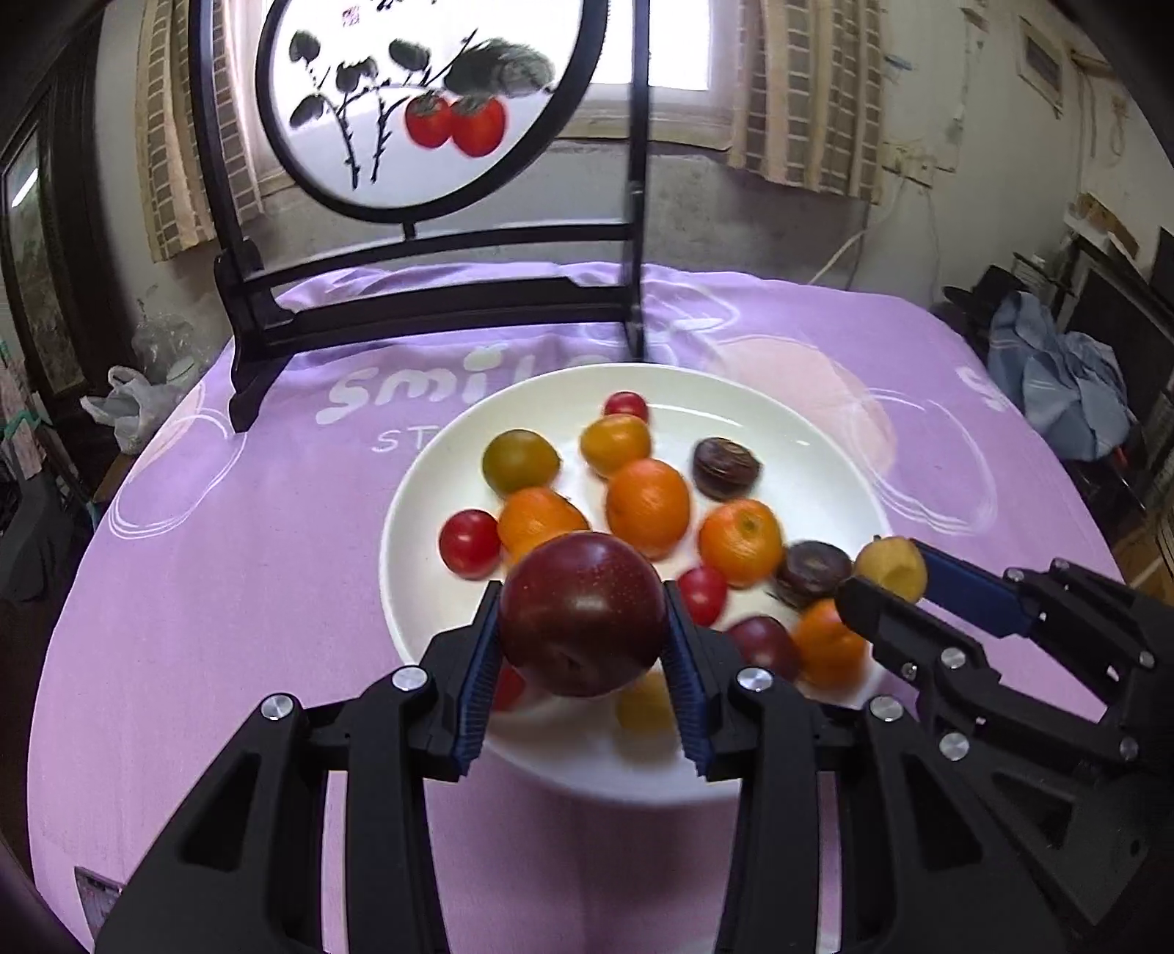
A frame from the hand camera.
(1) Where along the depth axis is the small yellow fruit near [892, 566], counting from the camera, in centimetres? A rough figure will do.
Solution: 11 centimetres
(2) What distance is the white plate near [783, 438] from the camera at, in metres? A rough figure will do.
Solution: 0.26 metres
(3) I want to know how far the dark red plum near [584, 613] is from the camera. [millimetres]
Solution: 92 millimetres
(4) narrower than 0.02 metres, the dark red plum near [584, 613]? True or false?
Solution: False
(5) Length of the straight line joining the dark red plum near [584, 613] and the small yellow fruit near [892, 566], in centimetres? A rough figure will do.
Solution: 9 centimetres
